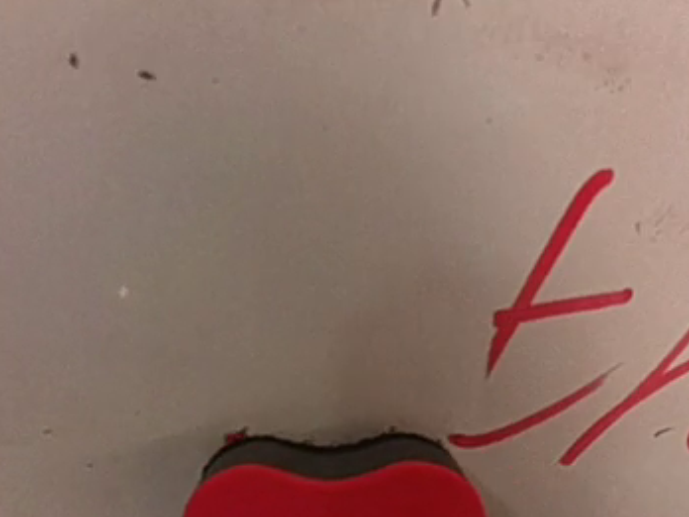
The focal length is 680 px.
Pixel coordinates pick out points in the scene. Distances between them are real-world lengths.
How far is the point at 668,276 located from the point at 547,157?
2.5 centimetres

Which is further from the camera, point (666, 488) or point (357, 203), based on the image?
point (666, 488)

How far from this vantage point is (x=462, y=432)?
9.3 centimetres

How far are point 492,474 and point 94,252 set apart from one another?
0.065 metres

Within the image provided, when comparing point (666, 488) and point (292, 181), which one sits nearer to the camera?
point (292, 181)

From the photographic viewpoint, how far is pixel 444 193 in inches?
3.03

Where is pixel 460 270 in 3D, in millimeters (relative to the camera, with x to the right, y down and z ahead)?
(14, 1, 82)

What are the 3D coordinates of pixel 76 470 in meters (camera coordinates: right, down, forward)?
(-0.042, 0.032, 0.095)

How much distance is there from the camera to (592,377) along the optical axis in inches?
3.56

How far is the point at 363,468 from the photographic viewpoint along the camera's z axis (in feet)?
0.263

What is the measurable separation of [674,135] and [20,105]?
0.076 metres

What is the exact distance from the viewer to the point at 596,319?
0.281ft

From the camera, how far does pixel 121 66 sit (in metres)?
0.069

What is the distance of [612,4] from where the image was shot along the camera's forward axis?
0.067 m

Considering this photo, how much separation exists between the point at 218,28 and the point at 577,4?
38 millimetres

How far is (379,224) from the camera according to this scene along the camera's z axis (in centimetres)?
7.9

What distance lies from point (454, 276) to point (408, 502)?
28 mm

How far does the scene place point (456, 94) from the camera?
0.072 metres

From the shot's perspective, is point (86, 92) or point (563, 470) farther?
point (563, 470)

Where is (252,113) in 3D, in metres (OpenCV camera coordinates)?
(-0.010, -0.016, 0.072)

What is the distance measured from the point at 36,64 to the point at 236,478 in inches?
2.09
